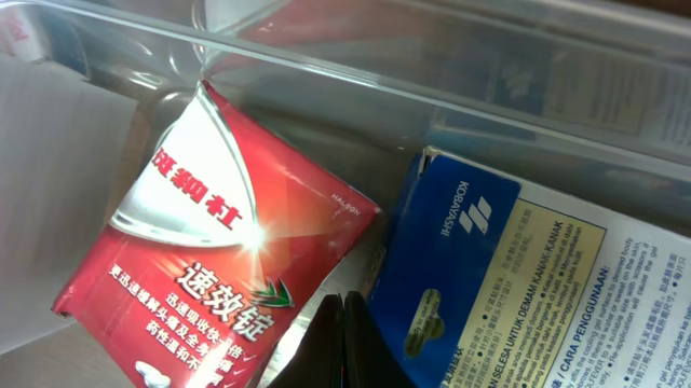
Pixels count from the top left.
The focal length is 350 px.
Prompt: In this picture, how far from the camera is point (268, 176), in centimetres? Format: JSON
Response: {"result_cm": 10.0}

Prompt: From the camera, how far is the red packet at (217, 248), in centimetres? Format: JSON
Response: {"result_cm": 10.0}

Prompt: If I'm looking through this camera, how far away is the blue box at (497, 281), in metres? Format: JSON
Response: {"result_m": 0.104}

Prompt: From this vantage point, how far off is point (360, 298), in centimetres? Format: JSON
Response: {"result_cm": 8.8}

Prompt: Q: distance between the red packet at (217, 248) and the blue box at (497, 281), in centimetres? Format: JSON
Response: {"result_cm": 8.3}

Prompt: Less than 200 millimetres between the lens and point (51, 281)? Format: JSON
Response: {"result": true}

